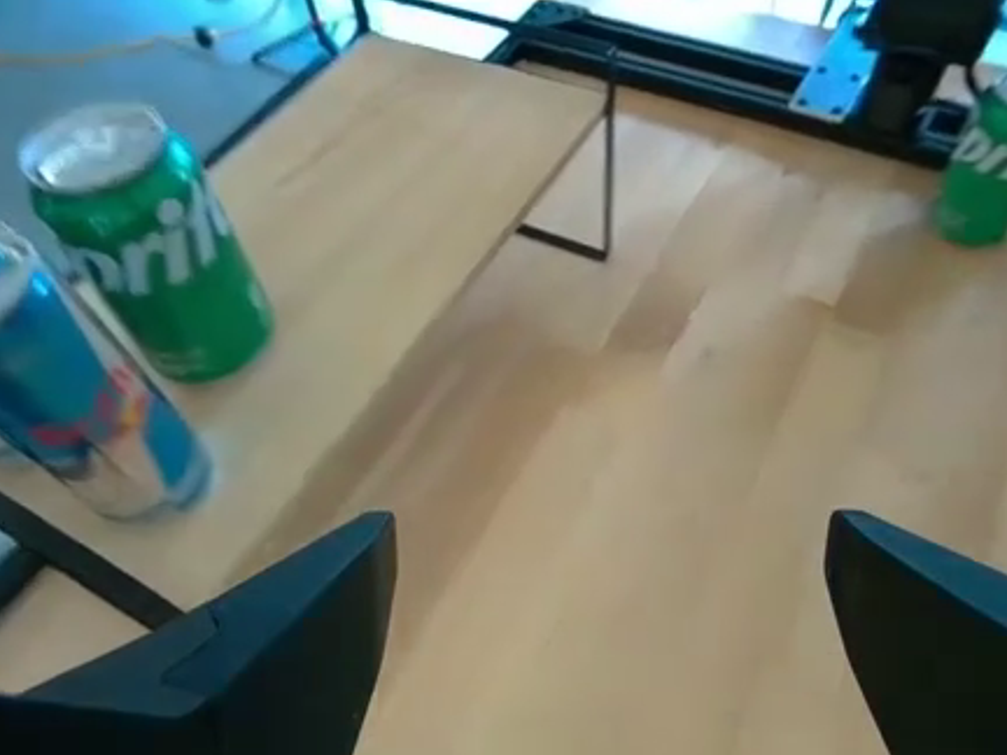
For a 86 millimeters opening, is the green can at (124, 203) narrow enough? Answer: yes
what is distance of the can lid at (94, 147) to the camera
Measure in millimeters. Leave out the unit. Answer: 301
